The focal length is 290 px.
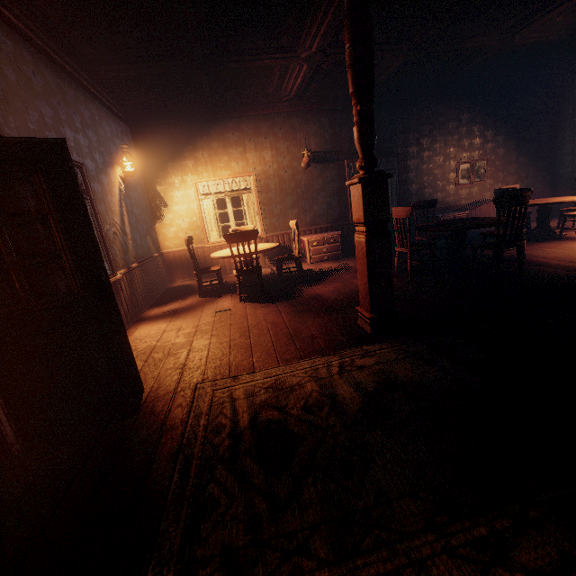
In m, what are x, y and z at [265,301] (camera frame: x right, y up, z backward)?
(-0.38, -0.22, -4.93)

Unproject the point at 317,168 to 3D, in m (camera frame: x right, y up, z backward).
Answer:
(0.77, 3.15, -7.61)

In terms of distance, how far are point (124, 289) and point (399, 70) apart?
7.07 m

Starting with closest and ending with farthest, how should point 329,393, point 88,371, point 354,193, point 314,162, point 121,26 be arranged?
1. point 329,393
2. point 88,371
3. point 354,193
4. point 121,26
5. point 314,162

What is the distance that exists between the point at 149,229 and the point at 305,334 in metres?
5.17

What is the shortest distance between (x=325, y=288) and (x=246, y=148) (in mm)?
4400

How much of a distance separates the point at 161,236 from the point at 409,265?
5894 millimetres

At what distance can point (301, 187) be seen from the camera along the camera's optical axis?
7652 millimetres

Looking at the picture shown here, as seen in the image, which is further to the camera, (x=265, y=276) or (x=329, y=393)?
(x=265, y=276)

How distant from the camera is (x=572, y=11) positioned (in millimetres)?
4855

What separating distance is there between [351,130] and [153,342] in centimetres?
700

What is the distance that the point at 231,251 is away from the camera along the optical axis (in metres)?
4.82

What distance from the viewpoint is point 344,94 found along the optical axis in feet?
23.3

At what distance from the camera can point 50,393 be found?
90.4 inches

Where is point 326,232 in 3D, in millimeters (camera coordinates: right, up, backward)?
(1039, 1503, -7820)

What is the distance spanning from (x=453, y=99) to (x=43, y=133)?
9.19 meters

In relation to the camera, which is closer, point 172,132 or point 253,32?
point 253,32

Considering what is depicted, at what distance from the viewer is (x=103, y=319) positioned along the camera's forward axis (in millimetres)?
2465

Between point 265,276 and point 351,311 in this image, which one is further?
point 265,276

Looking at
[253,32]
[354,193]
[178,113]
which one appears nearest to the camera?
[354,193]

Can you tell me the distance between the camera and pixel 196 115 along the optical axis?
6781 millimetres

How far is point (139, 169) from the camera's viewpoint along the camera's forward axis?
688 centimetres

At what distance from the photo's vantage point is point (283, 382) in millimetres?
2486
